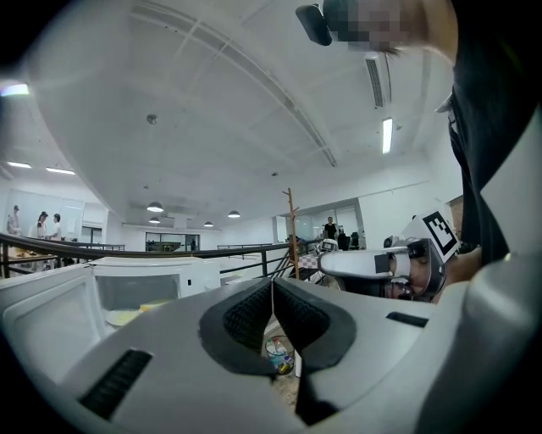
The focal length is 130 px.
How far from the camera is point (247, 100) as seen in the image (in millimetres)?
1899

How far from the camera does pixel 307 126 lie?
242.3 cm

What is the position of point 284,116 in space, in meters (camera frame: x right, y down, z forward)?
(0.308, -2.152, 2.325)

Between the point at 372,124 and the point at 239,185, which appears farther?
the point at 239,185

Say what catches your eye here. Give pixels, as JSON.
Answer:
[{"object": "microwave", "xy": [148, 280]}]

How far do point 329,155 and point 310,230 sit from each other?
3.09m

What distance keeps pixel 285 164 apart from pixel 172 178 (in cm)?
404.7

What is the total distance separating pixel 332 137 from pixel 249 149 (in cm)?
226.0

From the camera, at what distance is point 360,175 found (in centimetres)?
346.3

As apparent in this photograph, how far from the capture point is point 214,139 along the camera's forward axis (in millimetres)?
2770

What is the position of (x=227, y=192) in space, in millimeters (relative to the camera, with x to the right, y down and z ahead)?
(-1977, -1119, 5669)

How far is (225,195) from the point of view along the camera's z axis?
585.0 cm

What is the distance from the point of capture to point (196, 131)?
7.949 ft

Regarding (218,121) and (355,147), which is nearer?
(218,121)

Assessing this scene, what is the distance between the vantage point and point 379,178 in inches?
121.73

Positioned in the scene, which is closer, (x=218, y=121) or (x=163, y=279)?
(x=163, y=279)

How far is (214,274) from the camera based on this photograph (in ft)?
1.41

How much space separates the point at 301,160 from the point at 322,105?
80.78 inches
